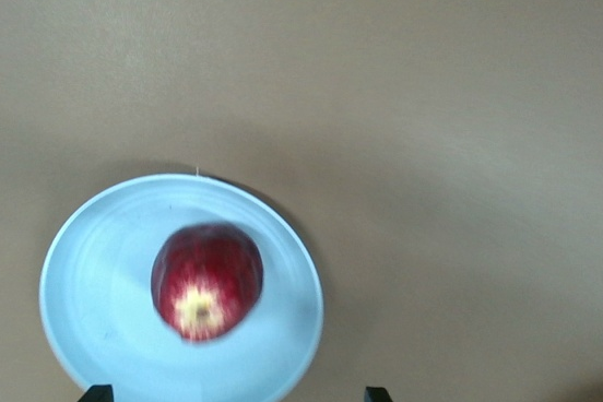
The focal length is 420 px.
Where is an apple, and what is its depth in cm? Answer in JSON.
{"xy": [205, 283], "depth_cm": 23.3}
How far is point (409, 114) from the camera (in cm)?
28.4
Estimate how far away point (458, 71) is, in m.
0.276
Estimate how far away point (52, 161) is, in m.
0.289
